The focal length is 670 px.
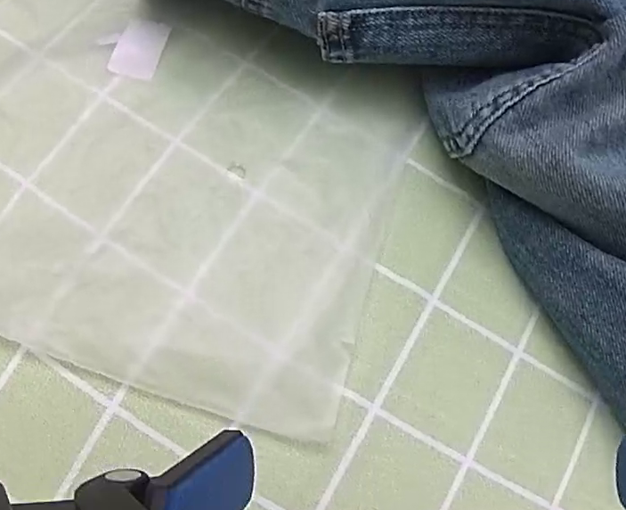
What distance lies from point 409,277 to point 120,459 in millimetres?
123

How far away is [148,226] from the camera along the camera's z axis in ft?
0.77

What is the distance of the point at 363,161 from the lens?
0.25m

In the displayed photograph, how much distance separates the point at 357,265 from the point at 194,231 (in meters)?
0.06

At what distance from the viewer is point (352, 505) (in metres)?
0.21

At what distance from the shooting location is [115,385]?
0.702ft

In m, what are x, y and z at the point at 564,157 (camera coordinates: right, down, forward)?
(0.088, -0.035, 0.215)

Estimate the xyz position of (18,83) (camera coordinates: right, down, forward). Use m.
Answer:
(-0.128, -0.070, 0.250)

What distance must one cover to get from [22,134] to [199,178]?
0.08 metres

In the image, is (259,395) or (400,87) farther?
(400,87)

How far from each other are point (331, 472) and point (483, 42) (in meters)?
0.17

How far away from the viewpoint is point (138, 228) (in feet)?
0.77

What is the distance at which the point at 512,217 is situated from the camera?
242 millimetres

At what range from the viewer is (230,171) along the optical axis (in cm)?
24.5

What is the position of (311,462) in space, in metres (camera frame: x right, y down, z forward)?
(-0.002, 0.069, 0.212)

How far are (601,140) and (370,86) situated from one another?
0.326ft

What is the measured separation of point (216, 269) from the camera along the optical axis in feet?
0.76

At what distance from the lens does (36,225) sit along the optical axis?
0.23 meters

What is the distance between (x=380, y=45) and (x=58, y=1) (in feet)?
0.50
